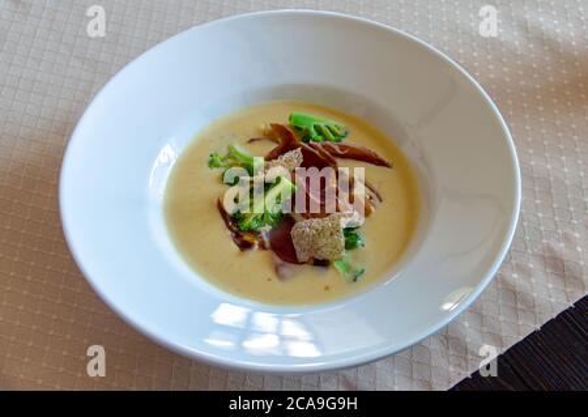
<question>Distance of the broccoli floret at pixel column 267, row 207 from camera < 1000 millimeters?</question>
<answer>Yep.</answer>
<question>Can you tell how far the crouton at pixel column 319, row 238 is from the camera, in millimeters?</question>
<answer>548 millimeters.</answer>
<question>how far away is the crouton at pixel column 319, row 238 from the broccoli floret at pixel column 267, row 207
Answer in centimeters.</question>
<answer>4 centimeters.</answer>
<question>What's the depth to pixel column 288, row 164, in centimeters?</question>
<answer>59 centimeters.</answer>
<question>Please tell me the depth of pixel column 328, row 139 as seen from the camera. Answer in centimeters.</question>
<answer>62 centimeters.</answer>
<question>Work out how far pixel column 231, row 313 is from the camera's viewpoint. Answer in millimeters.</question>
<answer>522 millimeters.</answer>
